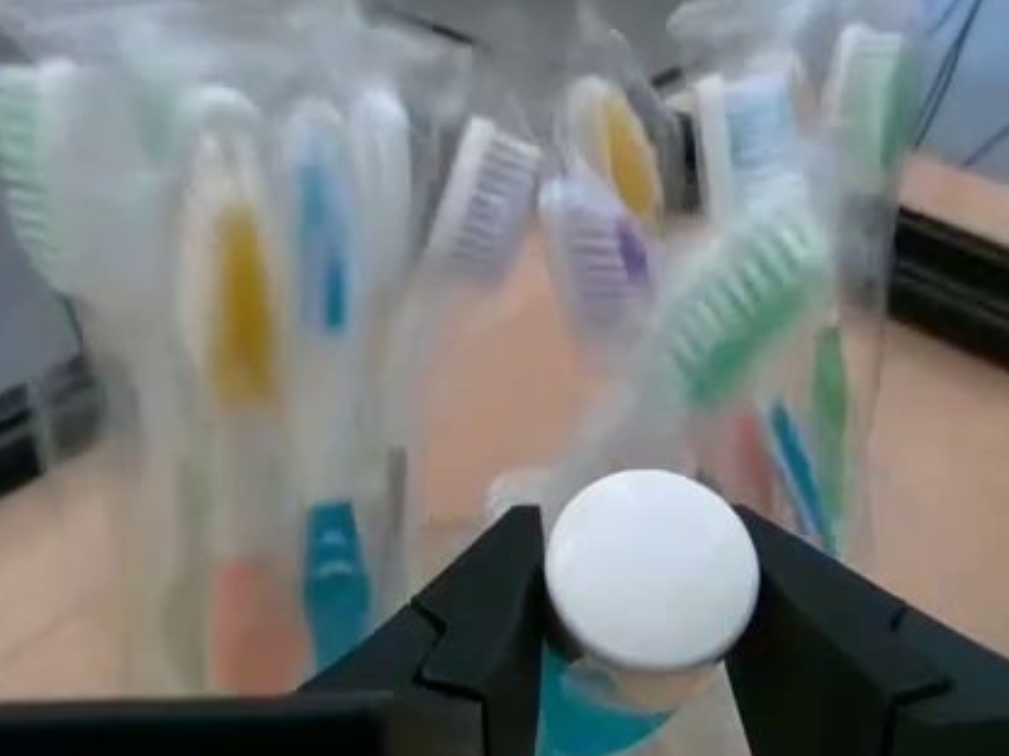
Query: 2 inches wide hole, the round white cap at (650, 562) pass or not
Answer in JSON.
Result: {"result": true}
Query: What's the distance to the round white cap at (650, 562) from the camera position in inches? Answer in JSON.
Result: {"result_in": 3.4}
